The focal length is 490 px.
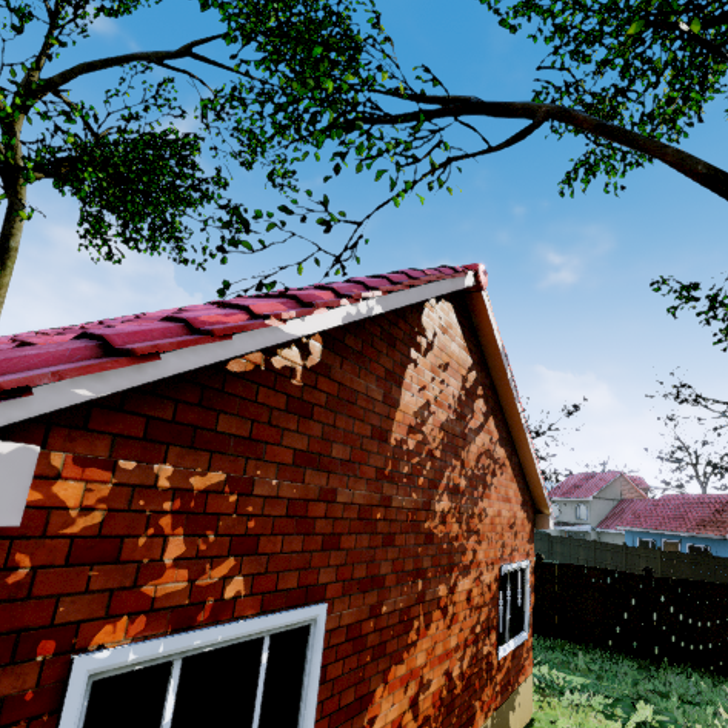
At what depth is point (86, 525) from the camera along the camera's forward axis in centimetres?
240

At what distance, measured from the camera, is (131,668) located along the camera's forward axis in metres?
2.54

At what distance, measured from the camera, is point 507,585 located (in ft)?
27.3

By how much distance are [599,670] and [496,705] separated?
711cm

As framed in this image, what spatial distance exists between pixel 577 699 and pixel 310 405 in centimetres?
1071

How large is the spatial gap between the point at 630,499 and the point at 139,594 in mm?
58522

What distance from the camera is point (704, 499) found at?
39.8 m

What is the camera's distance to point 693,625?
1333 cm

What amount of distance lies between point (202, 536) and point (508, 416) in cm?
662

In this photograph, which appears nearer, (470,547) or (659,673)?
(470,547)

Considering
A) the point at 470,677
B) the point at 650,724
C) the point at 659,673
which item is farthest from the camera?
the point at 659,673

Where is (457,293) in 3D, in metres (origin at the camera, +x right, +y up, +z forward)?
(1.34, 0.99, 6.95)

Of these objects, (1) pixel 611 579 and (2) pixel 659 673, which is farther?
(1) pixel 611 579

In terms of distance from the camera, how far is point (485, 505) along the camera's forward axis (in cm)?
749

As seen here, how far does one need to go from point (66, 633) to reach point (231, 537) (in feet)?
3.32

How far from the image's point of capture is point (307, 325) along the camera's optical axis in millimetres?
3462

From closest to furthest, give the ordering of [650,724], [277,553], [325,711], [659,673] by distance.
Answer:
[277,553], [325,711], [650,724], [659,673]

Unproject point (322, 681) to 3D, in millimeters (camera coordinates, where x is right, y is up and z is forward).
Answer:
(-320, -2507, 3838)

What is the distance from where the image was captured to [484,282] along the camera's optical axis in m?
6.85

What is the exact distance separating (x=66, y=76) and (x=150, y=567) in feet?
92.1

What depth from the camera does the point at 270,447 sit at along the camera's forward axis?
350 centimetres

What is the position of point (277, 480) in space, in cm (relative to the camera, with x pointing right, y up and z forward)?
(-61, -85, 355)

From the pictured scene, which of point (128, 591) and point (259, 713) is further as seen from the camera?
point (259, 713)
